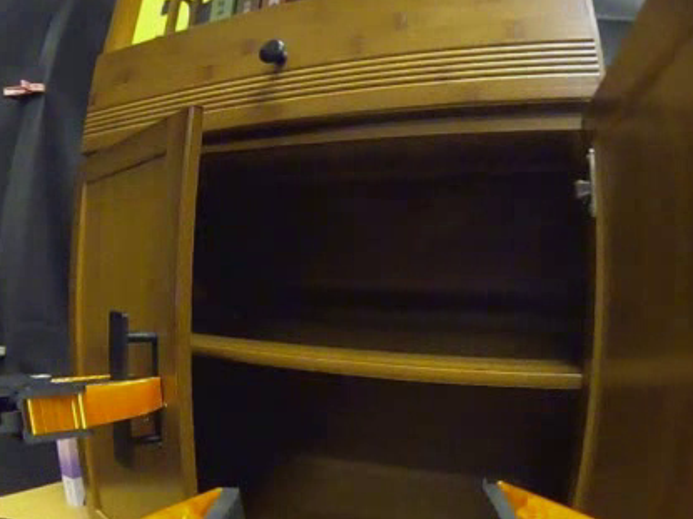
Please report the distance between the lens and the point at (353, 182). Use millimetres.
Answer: 795 millimetres or so.
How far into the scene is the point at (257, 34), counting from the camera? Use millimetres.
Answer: Approximately 486 millimetres.
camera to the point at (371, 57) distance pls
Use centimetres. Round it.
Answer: I'd estimate 43 centimetres.
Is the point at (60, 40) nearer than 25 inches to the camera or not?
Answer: No
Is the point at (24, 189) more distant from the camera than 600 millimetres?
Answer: Yes
